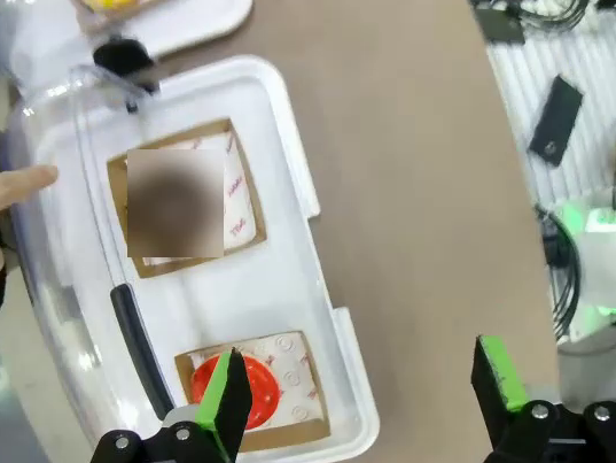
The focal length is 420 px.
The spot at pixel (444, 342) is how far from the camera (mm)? I'd estimate 445 mm.
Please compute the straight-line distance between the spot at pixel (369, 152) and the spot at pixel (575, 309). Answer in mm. ~422 mm
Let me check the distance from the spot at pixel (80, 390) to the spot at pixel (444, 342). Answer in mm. It's about 420 mm.
